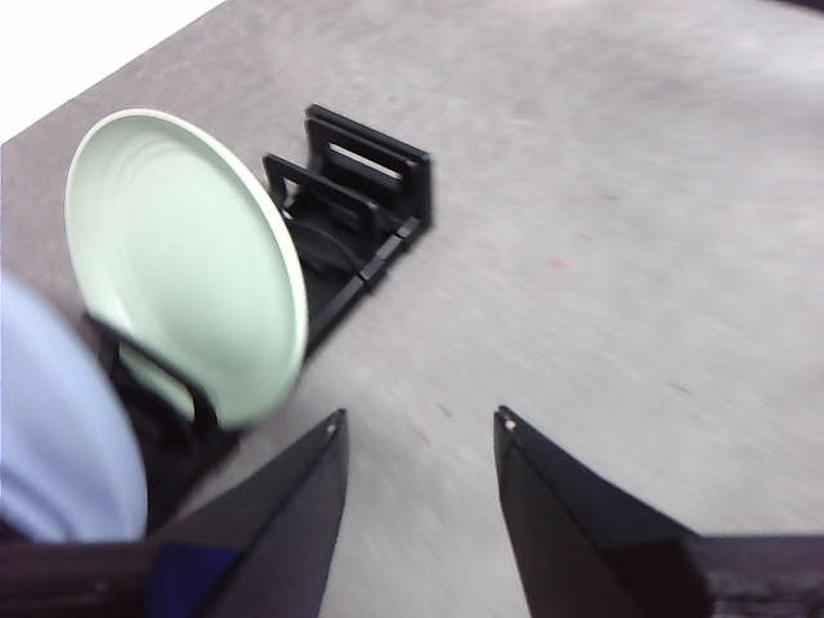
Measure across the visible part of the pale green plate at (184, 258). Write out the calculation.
Actual size ~ 18.6 cm
Opposite edges: (74, 158), (302, 353)
Apparent size = sqrt((302 - 74)**2 + (353 - 158)**2) = 300 px
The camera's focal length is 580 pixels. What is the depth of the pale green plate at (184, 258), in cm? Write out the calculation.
Depth = focal length * actual size / apparent size = 580 * 18.6 / 300 = 36.0 cm
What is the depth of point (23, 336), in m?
0.296
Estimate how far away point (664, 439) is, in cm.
39.2
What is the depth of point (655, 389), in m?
0.412
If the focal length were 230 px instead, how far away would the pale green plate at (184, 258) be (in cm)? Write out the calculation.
Depth = focal length * actual size / apparent size = 230 * 18.6 / 300 = 14.3 cm
